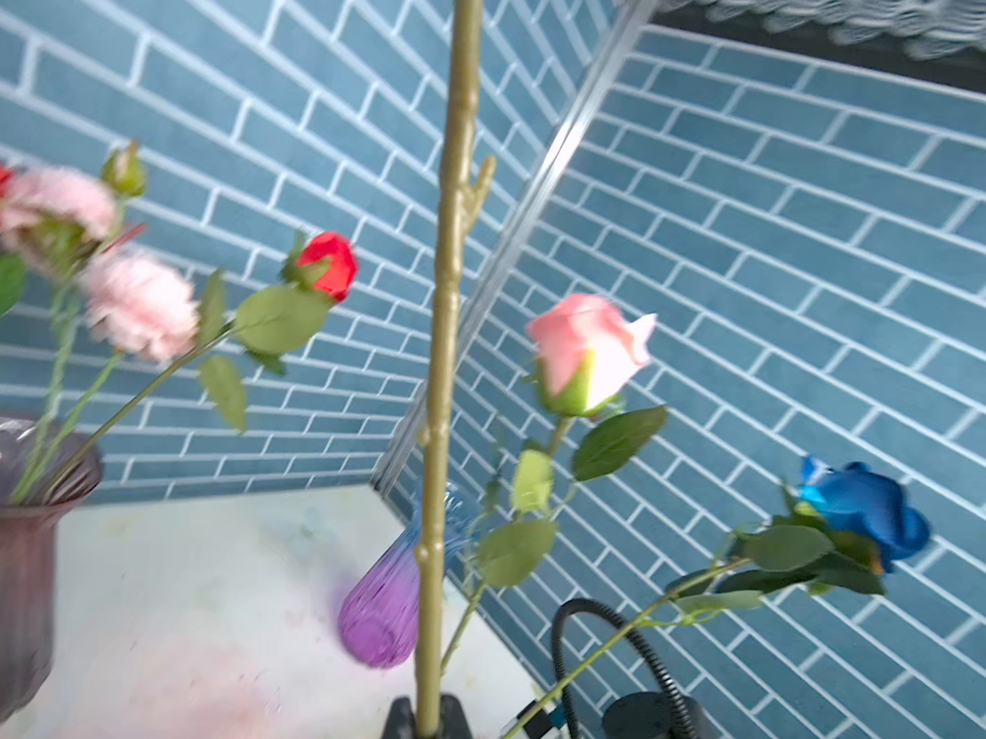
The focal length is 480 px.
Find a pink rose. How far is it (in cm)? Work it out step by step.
Location: (594, 349)
Opposite edges: (537, 348), (643, 366)
Size in pixels = sqrt((643 - 537)**2 + (366 - 348)**2) = 108 px
True size ~ 5.3 cm
Distance from the camera = focal length * true size / size in pixels = 480 * 5.3 / 108 = 23.6 cm
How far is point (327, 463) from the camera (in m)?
0.873
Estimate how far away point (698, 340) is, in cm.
65.6
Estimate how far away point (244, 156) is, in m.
0.494
